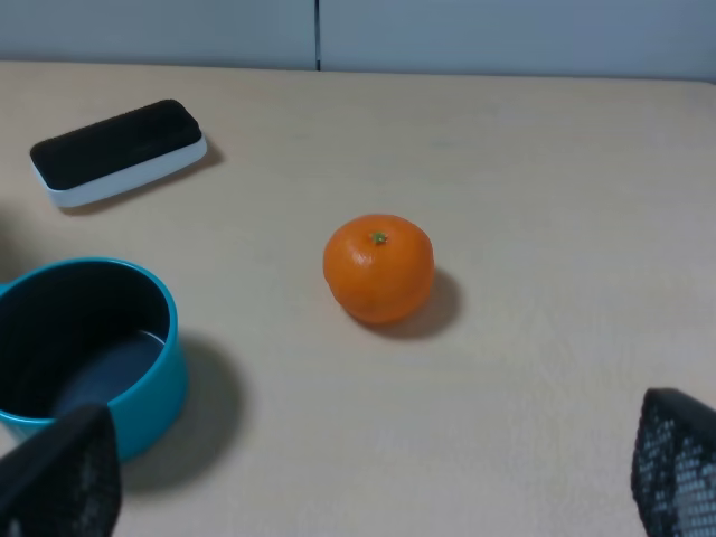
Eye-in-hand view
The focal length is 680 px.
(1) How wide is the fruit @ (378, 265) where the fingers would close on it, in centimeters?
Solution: 6.6 cm.
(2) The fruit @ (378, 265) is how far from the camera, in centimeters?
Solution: 39.3 cm.
